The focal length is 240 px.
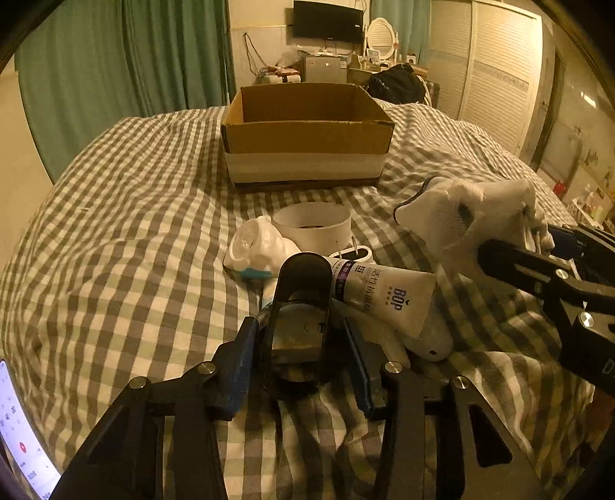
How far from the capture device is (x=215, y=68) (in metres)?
1.483

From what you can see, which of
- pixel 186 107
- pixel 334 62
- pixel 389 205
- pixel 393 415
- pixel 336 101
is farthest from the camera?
pixel 186 107

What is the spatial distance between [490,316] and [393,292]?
3.22 inches

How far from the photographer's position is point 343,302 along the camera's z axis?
135 millimetres

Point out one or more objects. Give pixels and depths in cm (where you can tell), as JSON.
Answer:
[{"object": "open cardboard box", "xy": [307, 139], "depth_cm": 24.8}, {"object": "crumpled white bag", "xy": [257, 248], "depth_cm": 16.6}, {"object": "black case", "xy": [302, 307], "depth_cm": 13.0}, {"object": "checked bedspread", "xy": [115, 230], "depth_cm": 15.4}, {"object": "toothpaste tube", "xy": [384, 294], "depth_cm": 11.3}, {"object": "white round tub", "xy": [313, 227]}]

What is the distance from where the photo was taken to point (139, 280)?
122mm

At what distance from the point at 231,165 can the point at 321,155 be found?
114 mm

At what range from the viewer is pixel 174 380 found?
6.9cm

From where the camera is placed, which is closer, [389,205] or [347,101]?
[389,205]

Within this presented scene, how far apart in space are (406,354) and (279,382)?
72mm

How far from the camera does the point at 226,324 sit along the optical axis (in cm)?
13.5

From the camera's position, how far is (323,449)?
0.094 m

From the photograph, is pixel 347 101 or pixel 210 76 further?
pixel 210 76

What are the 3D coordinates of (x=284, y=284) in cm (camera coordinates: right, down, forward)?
(-0.7, 1.1, 12.0)

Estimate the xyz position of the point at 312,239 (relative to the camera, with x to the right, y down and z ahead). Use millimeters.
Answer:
(13, -22, 208)

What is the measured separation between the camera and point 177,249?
6.14 inches

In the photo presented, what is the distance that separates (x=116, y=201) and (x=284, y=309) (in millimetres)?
221

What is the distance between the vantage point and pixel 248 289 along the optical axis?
175 millimetres
